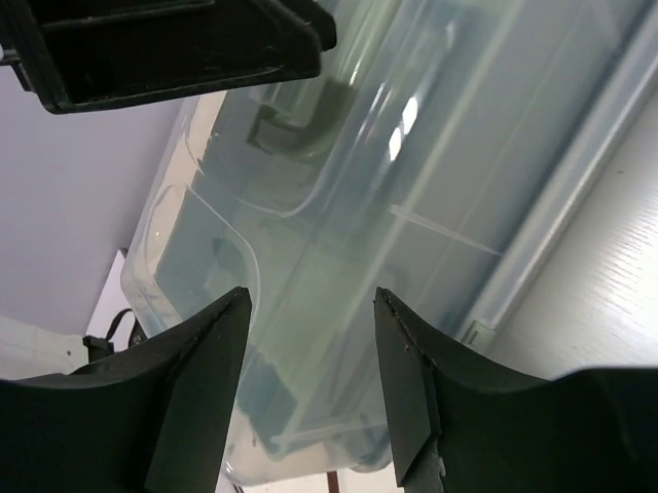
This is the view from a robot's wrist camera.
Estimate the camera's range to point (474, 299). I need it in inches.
I'd say 8.5 in.
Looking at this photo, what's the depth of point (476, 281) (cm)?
The camera is 21.3 cm from point (476, 281).
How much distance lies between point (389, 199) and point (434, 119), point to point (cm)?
Looks like 3.5 cm.
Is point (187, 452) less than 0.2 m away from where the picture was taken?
yes
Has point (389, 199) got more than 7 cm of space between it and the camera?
yes
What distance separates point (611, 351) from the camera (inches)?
About 10.4 in.
